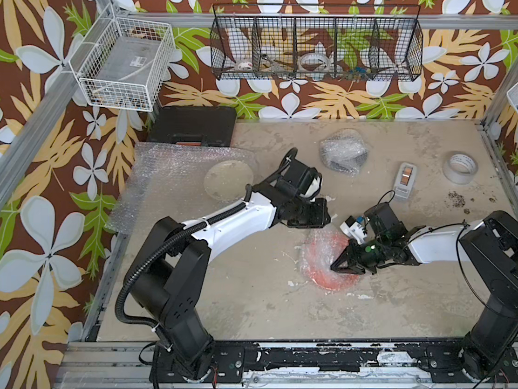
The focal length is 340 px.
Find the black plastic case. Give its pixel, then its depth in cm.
(202, 125), 121.0 cm
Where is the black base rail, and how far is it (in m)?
(303, 361), 0.765 m
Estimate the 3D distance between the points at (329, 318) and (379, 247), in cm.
20.9
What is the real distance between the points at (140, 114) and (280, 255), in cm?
66.2
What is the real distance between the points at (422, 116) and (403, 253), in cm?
68.4
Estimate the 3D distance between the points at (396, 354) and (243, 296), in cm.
38.3
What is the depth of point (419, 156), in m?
1.137
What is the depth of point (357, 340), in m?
0.803
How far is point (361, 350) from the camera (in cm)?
77.7
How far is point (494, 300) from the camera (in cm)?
51.8
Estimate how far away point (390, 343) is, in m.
0.794
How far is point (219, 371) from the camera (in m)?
0.741
